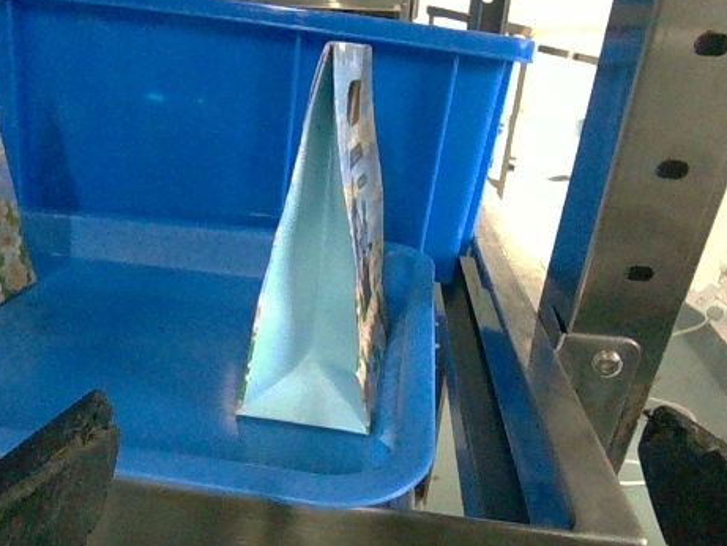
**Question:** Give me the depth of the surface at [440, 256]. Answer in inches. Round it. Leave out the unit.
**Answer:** 18

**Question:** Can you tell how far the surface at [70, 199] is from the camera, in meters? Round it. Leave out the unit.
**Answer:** 0.44

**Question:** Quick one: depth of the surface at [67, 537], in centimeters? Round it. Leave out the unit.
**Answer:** 8

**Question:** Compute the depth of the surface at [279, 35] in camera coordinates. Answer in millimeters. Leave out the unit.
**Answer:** 387

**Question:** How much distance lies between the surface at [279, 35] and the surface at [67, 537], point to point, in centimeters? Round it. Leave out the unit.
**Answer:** 36

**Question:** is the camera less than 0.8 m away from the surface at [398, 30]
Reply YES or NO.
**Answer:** YES

